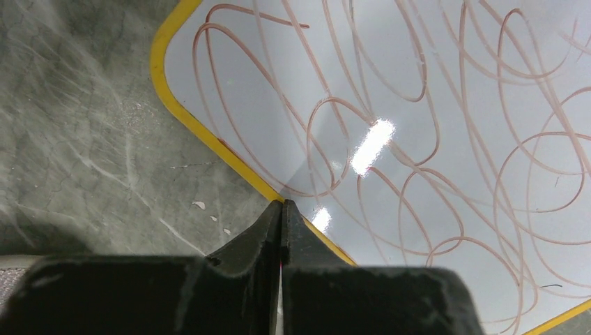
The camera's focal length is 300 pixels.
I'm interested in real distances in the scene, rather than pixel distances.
The direct distance between the spot at (x=136, y=172) and the spot at (x=101, y=56) works out to 5.4 cm.
The spot at (x=229, y=114) and the spot at (x=321, y=161) sit about 4.8 cm from each other.
As the crow flies, the spot at (x=514, y=57) to the spot at (x=106, y=153) is 18.9 cm.
Between the spot at (x=77, y=232) and the spot at (x=514, y=57), the one more in the foreground is the spot at (x=514, y=57).
The camera is separated from the spot at (x=136, y=172) by 14.8 cm.
